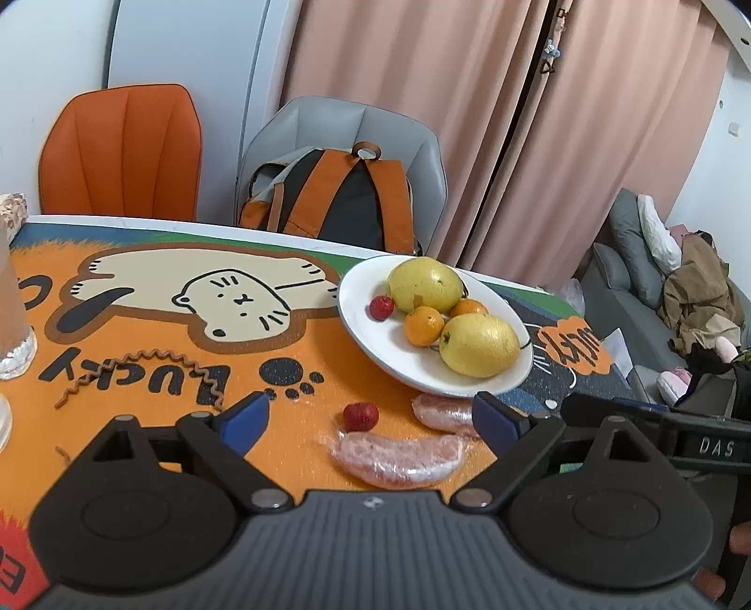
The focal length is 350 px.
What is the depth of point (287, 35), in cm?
91.5
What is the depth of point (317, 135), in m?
0.741
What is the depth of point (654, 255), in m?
1.509
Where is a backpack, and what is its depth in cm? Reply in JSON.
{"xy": [338, 196], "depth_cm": 67.3}
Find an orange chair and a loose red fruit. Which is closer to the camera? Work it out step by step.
Orange chair: at (121, 150), depth ≈ 69.1 cm
Loose red fruit: at (360, 416), depth ≈ 24.6 cm
Compare the depths: 24.6 < 69.1
Closer to the camera: loose red fruit
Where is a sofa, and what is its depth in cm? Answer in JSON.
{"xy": [629, 282], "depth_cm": 162.4}
